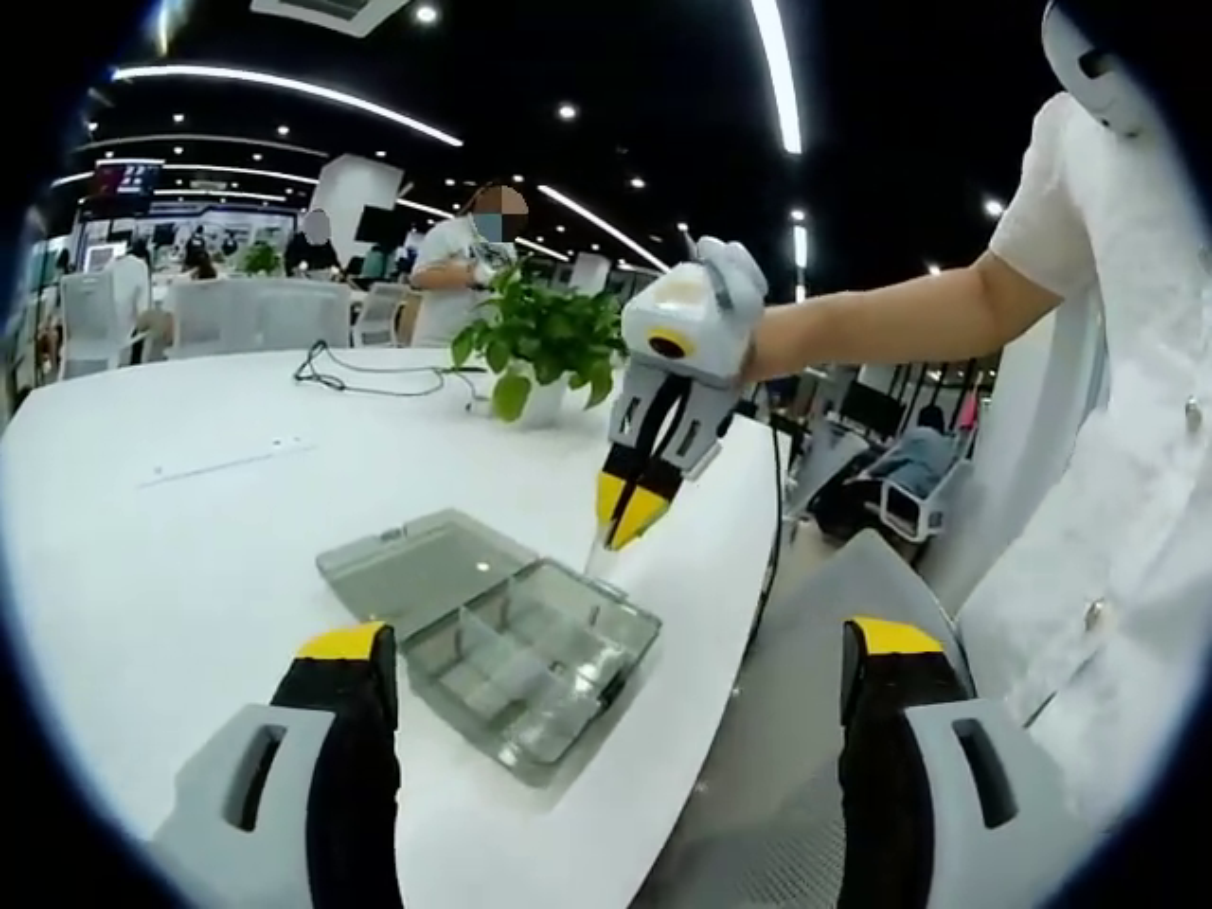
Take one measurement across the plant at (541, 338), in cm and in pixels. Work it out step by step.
Physical size ≈ 25.7 cm
Endpoints: (514, 420), (557, 290)
Apparent size = √((557 − 514)² + (420 − 290)²) = 137 px
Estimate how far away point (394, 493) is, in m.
0.419
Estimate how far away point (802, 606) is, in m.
0.351
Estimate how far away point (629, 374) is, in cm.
27.7
